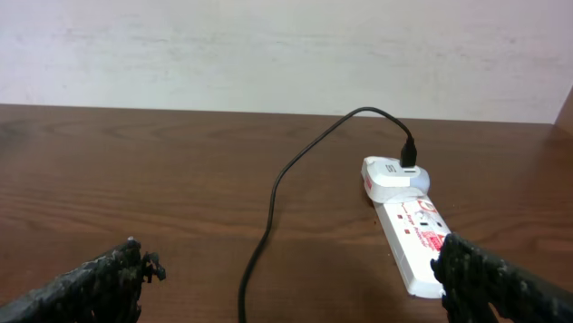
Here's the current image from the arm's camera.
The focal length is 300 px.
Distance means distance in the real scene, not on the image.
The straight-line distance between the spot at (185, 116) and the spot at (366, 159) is 38.4 centimeters.
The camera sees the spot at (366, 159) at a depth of 40.6 centimeters.
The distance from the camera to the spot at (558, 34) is 53.7 centimeters.
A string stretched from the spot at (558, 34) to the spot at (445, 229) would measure 49.8 centimeters.
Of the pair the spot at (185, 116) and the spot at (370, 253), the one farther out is the spot at (185, 116).
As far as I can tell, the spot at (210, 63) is 56.9 centimeters from the camera.
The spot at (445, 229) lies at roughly 31.5 centimeters from the camera.
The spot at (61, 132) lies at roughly 52.7 centimeters from the camera.
